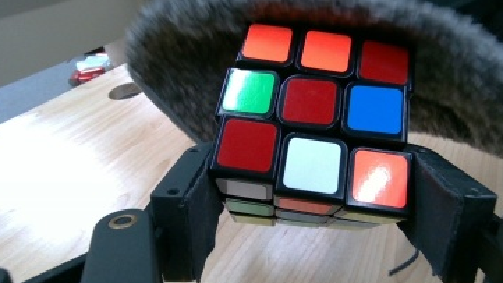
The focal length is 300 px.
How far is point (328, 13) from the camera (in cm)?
10.3
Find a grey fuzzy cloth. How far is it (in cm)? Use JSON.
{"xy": [488, 77], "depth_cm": 9.5}
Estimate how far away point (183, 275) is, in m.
0.08
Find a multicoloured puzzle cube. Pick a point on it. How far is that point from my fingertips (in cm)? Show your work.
Where the fingertips would meet: pixel (303, 176), depth ≈ 11.2 cm
Multicoloured puzzle cube: pixel (311, 165), depth ≈ 8.5 cm
Forward = object depth − fingertip depth = 8.5 − 11.2 = -2.7 cm
Right of the fingertips ≈ 0.0 cm
Down from the fingertips ≈ -0.5 cm
Straight-line distance = √(forward² + right² + down²) = √((-2.7)² + 0.0² + (-0.5)²) = 2.7 cm
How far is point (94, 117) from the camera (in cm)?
36.5
